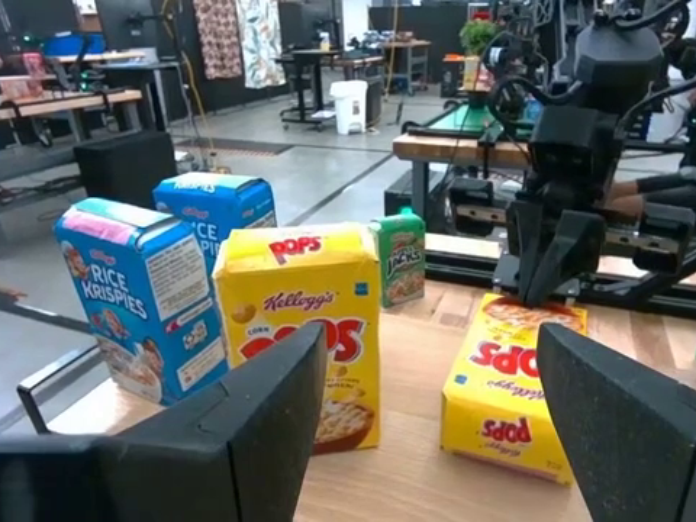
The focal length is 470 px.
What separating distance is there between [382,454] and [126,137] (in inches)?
143.80

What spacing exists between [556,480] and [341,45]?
18.822 feet

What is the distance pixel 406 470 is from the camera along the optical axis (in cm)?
25.6

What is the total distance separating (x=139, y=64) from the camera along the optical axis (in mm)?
3722

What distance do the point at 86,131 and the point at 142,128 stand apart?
40.6 centimetres

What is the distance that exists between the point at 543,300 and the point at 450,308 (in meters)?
0.37

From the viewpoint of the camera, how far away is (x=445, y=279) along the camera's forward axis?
758 mm

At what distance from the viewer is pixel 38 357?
2.07 metres

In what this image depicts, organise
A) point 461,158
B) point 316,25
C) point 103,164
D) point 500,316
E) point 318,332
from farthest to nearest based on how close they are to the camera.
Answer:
point 316,25
point 103,164
point 461,158
point 500,316
point 318,332

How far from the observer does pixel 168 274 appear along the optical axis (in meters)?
0.27

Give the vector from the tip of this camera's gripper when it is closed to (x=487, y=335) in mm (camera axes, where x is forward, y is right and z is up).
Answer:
(181, 67, -27)

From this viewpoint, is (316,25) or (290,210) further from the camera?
(316,25)

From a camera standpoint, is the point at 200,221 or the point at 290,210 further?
the point at 290,210

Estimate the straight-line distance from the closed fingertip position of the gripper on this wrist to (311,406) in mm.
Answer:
33

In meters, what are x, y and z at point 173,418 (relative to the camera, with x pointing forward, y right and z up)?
(0.064, -0.023, -0.021)

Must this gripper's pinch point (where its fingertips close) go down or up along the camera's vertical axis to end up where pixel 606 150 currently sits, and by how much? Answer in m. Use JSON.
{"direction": "up", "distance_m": 0.099}

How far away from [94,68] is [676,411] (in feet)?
14.18

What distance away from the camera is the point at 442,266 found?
30.42 inches

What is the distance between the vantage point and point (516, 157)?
5.427 feet

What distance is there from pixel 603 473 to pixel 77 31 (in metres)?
4.60

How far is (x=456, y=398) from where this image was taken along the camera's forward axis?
9.60 inches

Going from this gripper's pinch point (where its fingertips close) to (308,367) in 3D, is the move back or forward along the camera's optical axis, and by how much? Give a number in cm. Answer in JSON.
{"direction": "back", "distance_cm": 2.0}

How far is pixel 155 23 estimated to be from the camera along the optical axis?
3.95 m

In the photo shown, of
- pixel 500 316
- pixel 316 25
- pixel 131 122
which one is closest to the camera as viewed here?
pixel 500 316

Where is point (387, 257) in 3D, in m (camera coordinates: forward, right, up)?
(0.672, 0.059, 0.005)

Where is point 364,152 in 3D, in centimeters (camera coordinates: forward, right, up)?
(481.6, 18.2, 110.1)

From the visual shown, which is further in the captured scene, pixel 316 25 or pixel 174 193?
pixel 316 25
